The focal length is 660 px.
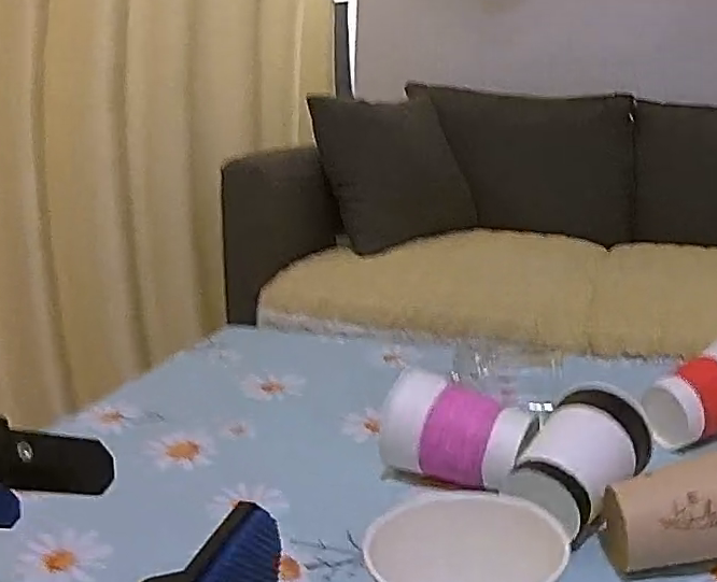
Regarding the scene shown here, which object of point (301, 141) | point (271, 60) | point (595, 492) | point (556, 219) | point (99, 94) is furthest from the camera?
point (301, 141)

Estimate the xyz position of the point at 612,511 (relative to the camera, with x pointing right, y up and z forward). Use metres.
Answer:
(0.137, -0.123, 0.333)

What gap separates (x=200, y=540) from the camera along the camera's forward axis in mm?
389

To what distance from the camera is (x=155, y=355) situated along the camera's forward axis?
4.284 ft

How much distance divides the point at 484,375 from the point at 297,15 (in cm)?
145.5

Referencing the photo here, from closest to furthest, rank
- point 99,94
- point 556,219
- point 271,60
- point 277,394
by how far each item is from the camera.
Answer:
point 277,394
point 99,94
point 556,219
point 271,60

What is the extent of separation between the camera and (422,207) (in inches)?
51.94

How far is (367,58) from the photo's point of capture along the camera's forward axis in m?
1.758

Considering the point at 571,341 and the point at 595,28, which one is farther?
the point at 595,28

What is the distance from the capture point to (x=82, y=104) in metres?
1.054

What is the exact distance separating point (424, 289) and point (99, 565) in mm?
778

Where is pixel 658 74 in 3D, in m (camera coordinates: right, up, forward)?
(0.696, 0.539, 1.421)

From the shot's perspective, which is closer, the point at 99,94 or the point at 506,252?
the point at 99,94

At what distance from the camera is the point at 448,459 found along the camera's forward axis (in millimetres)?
413

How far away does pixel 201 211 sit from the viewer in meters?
1.398

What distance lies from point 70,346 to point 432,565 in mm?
1026

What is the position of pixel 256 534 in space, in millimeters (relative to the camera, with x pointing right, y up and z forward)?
(-20, -42, 110)

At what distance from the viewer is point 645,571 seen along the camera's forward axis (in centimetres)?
31.9

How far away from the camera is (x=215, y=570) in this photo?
0.317 feet

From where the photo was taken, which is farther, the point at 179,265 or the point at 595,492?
the point at 179,265

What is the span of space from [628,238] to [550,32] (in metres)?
0.567

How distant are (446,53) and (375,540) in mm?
1599

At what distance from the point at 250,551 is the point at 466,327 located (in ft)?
3.030
